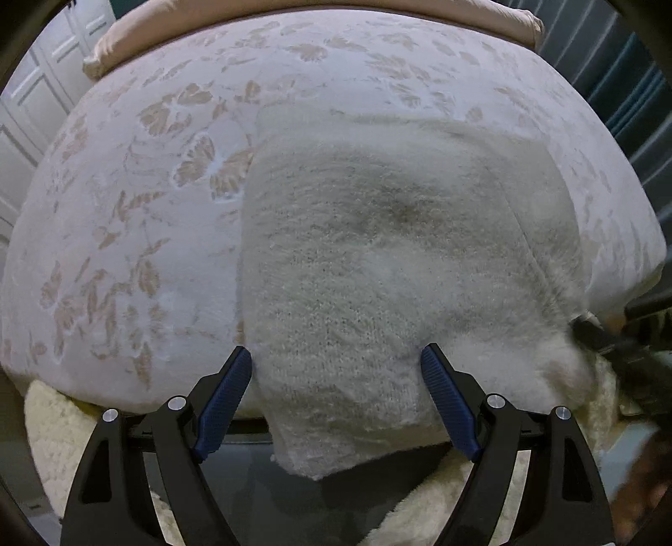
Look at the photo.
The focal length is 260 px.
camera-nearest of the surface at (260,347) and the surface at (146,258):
surface at (260,347)
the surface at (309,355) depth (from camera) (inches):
4.3
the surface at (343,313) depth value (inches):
4.4
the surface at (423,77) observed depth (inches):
10.9
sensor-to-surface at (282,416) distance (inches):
4.4
